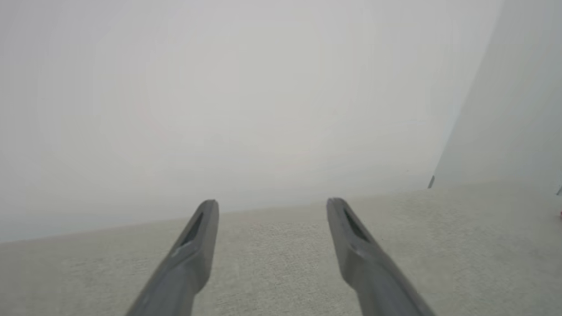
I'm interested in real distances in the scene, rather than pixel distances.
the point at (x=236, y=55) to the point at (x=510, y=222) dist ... 0.46 metres.
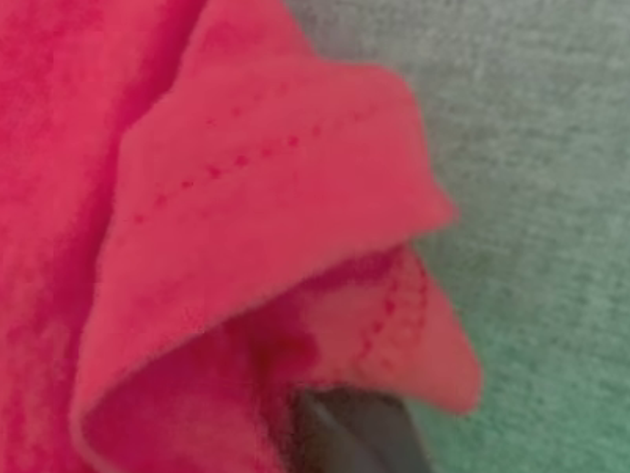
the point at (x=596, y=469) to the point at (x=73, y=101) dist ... 0.07 metres.
